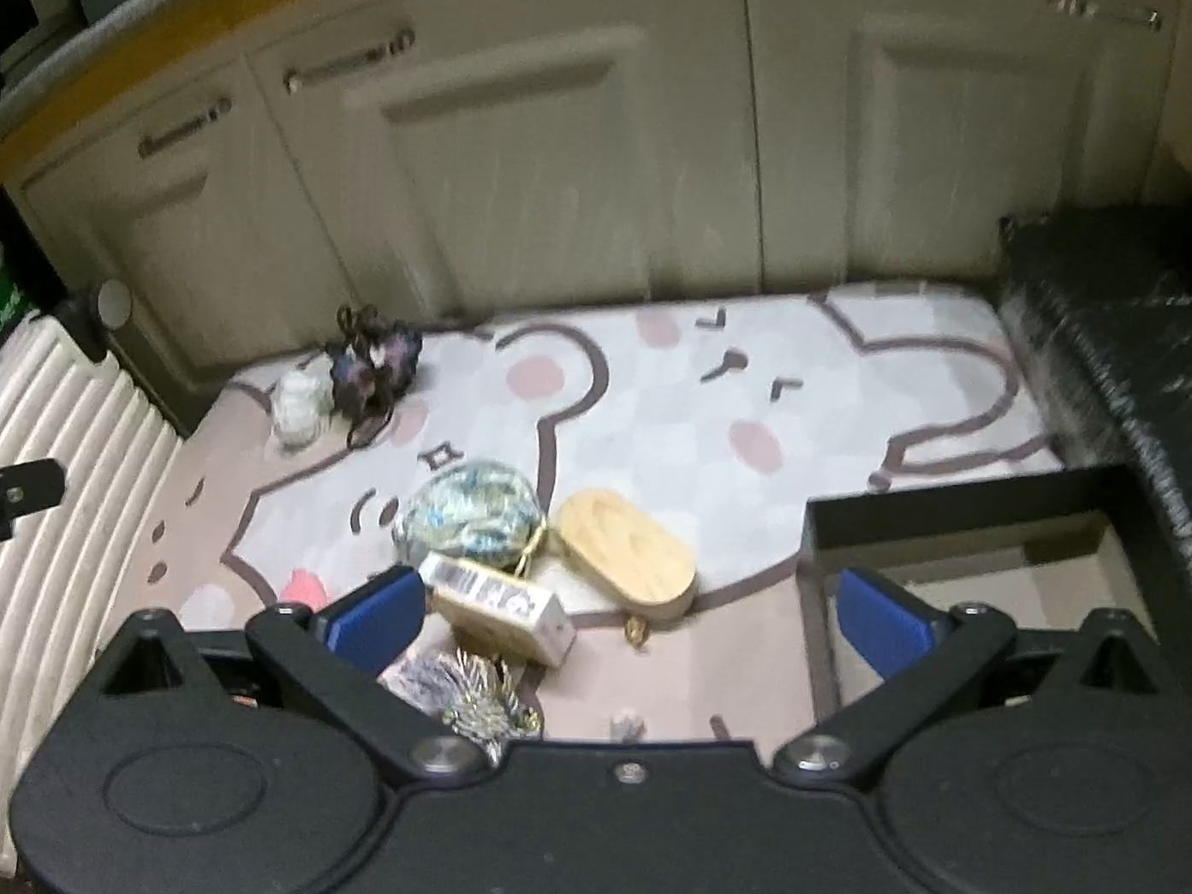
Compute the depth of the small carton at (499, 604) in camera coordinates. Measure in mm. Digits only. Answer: 295
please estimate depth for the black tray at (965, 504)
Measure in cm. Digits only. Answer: 30.0
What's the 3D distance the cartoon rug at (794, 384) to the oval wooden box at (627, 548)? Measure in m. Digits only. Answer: 0.177
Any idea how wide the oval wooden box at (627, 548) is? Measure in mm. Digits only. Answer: 46
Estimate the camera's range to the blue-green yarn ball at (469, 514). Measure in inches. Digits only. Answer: 14.3
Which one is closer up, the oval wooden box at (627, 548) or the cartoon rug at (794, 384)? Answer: oval wooden box
